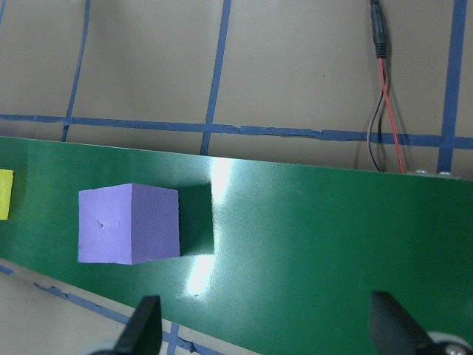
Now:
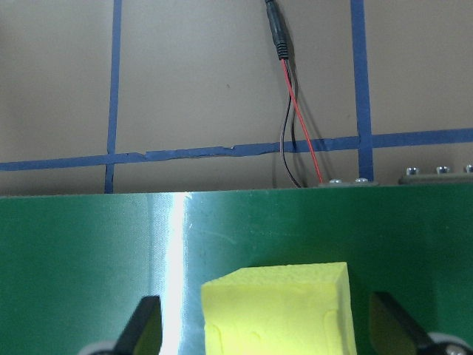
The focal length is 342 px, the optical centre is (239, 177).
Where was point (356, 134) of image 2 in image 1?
[440, 133]
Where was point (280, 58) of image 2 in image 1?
[378, 56]
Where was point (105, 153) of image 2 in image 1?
[203, 122]
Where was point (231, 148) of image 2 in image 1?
[320, 132]
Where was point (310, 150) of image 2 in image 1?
[394, 142]
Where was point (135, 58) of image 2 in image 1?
[240, 42]
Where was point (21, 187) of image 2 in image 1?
[126, 142]
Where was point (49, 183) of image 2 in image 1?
[151, 142]
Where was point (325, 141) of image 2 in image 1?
[409, 136]
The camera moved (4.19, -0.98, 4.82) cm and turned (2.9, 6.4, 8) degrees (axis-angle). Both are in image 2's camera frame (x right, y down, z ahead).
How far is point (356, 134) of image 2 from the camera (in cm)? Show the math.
Match in image 1: (440, 133)
Lens distortion: small
With the camera's turn undone = (440, 133) rotated by (-2.9, -6.4, -8) degrees = (384, 129)
Shift in x = 384 − 356 = 28 px
Pixels from centre = 384 − 239 = 145 px
Depth = (focal length × move right − pixels from centre × move ahead) / shift = (342 × 4.19 − 145 × 4.82) / 28 = (1432.98 − 698.9) / 28 = 734.08 / 28 = 26.2 cm
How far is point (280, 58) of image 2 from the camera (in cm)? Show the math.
Match in image 1: (378, 56)
Lens distortion: small
With the camera's turn undone = (378, 56) rotated by (-2.9, -6.4, -8) degrees = (318, 64)
Shift in x = 318 − 280 = 38 px
Pixels from centre = 318 − 239 = 79 px
Depth = (focal length × move right − pixels from centre × move ahead) / shift = (342 × 4.19 − 79 × 4.82) / 38 = (1432.98 − 380.78) / 38 = 1052.2 / 38 = 27.7 cm
